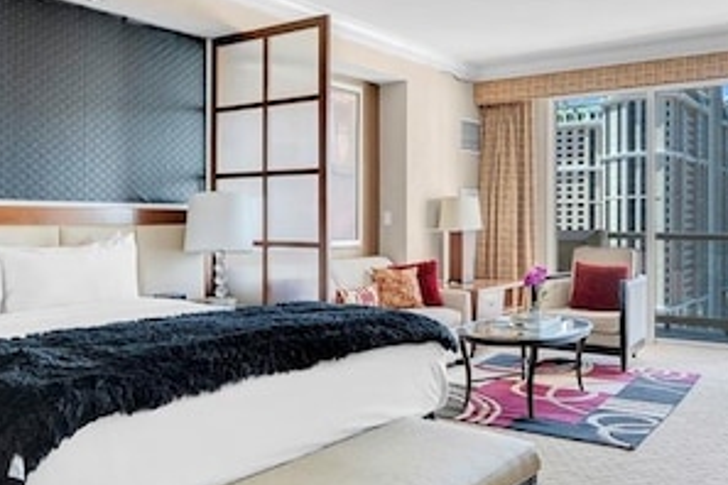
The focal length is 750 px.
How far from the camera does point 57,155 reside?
13.2 feet

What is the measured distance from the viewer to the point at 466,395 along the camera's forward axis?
4.63 metres

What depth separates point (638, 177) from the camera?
6939 millimetres

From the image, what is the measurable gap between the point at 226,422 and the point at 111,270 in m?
2.03

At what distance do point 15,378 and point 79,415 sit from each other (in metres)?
0.24

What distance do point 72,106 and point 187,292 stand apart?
1313 millimetres

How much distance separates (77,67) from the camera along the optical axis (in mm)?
4137

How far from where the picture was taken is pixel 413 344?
271 centimetres

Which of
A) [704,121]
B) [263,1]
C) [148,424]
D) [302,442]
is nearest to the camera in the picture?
[148,424]

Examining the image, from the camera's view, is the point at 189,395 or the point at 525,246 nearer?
the point at 189,395

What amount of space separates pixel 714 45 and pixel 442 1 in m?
2.51

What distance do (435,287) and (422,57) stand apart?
2.09m

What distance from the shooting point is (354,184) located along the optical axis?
21.0 ft

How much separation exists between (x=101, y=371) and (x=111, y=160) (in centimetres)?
272

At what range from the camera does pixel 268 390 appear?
2.12 m

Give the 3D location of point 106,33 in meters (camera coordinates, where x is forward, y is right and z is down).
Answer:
(4.28, -1.48, -1.21)

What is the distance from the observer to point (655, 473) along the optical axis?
344cm

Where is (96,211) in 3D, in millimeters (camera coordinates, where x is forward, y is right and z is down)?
(4148, -1491, -171)

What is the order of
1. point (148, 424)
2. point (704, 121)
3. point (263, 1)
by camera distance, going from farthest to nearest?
point (704, 121)
point (263, 1)
point (148, 424)

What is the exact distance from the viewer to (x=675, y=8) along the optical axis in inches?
209

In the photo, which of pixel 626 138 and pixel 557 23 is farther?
pixel 626 138

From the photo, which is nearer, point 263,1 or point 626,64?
point 263,1

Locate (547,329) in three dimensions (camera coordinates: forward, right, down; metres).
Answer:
(4.59, 1.12, 0.53)
